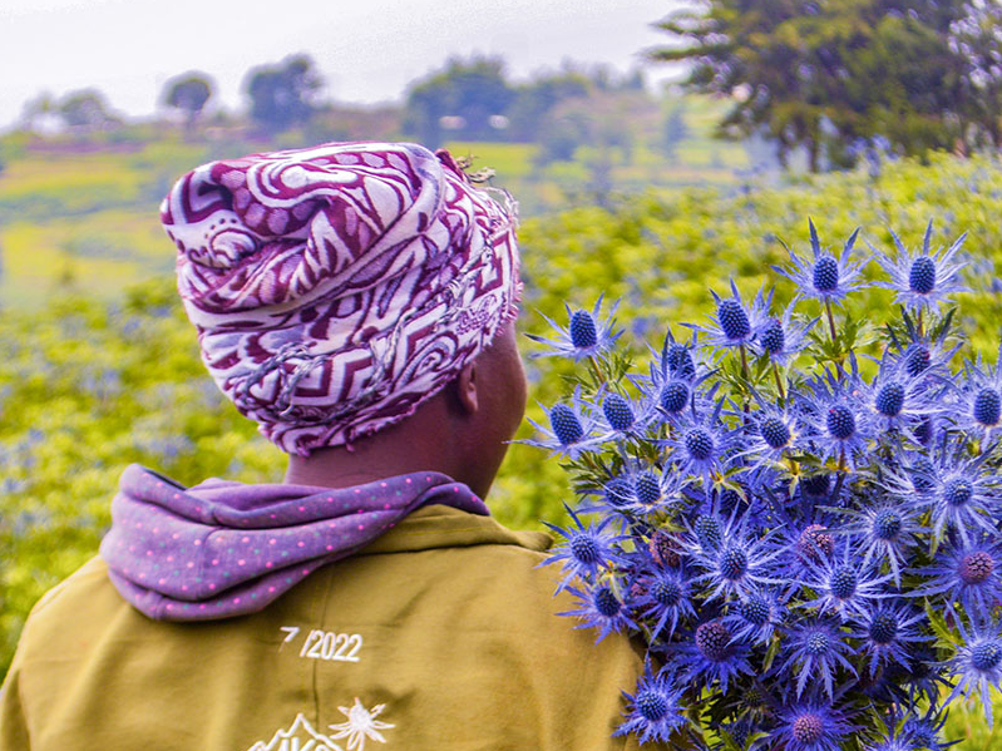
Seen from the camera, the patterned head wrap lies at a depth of 109.5 centimeters.
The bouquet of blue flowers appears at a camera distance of 101.7 centimeters.
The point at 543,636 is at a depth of 106.9 centimeters.
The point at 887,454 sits 103.4 centimeters from the camera.
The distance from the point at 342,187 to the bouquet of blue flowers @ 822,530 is 38.8 centimeters.
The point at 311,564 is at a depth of 108.5 centimeters.
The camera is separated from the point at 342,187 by 107.1 centimeters.
